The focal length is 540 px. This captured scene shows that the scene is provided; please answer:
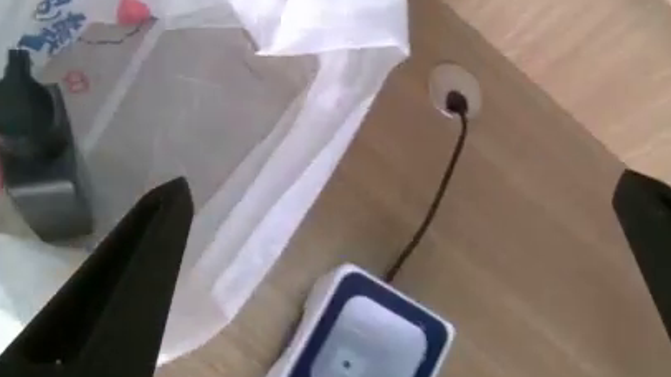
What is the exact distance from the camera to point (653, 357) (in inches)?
17.67

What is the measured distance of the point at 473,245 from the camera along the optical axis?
423mm

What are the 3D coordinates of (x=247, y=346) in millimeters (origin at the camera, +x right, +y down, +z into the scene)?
(-62, 111, 377)

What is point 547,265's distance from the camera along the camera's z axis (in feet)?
1.443

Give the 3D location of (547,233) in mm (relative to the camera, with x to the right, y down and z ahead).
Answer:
(181, 38, 448)

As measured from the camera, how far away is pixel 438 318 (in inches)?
14.86

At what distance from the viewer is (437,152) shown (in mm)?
438

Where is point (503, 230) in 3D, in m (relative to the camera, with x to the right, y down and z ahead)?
(0.138, 0.034, 0.435)

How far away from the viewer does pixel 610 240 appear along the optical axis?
1.533ft

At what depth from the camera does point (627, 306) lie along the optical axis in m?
0.454

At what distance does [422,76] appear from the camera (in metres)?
0.455

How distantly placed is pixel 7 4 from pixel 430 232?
0.318 meters

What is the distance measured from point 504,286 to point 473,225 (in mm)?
55

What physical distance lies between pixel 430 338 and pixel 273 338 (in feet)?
0.370

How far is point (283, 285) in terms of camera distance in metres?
0.391

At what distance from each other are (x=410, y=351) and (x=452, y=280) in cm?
6.6
